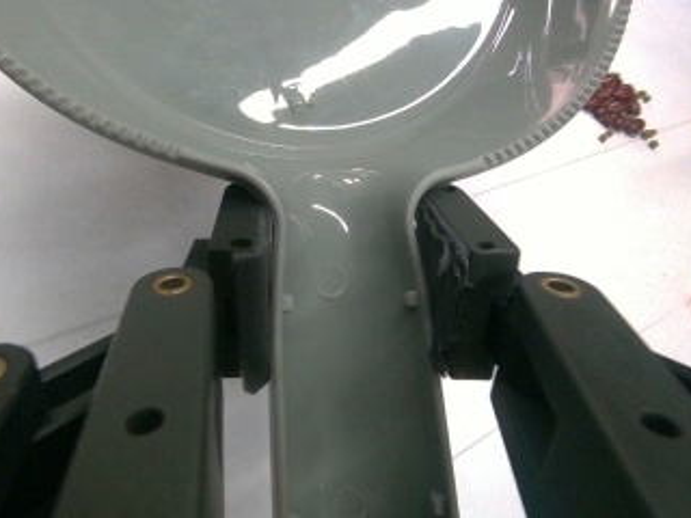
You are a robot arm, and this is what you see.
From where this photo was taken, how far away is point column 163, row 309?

Approximately 7.0 centimetres

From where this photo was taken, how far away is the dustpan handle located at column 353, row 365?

Approximately 9.2 centimetres

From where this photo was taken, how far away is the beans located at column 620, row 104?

Approximately 31.1 centimetres

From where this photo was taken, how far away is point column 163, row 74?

Approximately 11.8 centimetres

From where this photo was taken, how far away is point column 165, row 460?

Approximately 4.7 centimetres

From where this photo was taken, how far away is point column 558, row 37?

Approximately 13.6 centimetres

